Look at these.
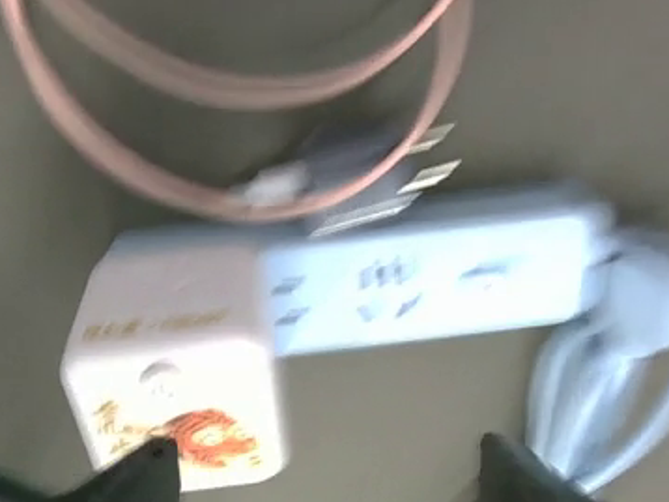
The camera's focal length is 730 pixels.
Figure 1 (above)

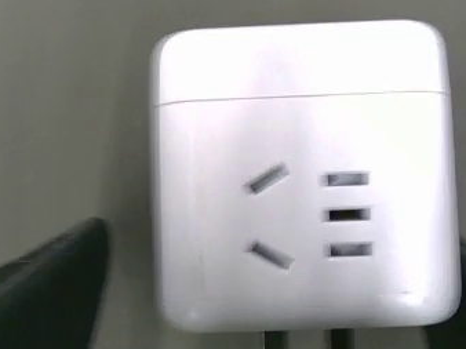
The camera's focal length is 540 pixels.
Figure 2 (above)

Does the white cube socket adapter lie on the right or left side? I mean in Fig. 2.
right

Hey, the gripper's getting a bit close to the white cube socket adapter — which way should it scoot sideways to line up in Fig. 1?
left

